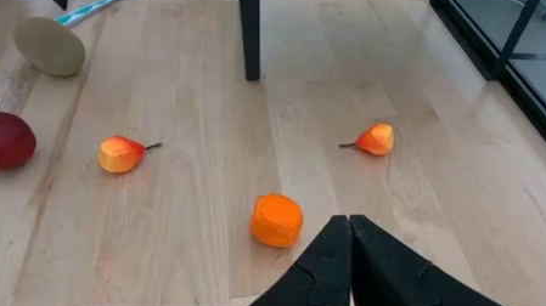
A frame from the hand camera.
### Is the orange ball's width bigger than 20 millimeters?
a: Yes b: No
a

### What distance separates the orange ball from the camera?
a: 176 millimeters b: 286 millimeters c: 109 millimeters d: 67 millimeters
b

